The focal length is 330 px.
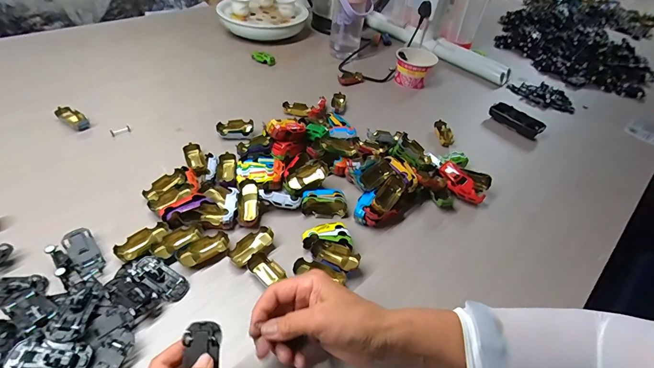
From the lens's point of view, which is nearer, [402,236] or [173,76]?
[402,236]

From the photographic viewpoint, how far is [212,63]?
0.849 m

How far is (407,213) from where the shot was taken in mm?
514

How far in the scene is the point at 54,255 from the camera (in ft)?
1.259

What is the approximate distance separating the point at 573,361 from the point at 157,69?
927 mm

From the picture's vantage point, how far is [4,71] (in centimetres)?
68.1

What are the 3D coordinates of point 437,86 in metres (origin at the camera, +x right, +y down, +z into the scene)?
(0.264, -0.231, 0.793)

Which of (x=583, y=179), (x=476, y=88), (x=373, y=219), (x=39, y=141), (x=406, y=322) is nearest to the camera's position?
(x=406, y=322)

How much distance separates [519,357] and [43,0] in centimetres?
235.0

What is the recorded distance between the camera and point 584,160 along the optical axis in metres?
0.683

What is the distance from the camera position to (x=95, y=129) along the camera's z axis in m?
0.581

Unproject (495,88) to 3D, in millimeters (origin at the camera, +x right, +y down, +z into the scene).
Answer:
(386, -218, 762)

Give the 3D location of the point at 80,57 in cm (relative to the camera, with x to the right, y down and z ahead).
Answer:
(-56.6, -28.9, 76.4)

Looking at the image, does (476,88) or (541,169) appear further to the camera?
(476,88)

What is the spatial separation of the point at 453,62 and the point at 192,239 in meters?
0.732

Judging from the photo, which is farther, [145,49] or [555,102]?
[145,49]

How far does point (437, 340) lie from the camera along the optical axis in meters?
0.303

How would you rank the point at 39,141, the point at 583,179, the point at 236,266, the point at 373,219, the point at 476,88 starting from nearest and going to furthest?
the point at 236,266
the point at 373,219
the point at 39,141
the point at 583,179
the point at 476,88

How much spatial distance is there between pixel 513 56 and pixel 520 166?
0.318m

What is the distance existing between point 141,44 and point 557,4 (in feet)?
3.414

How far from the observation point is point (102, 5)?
5.742 feet

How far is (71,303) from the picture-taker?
33.7cm

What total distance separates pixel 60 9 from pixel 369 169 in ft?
6.606
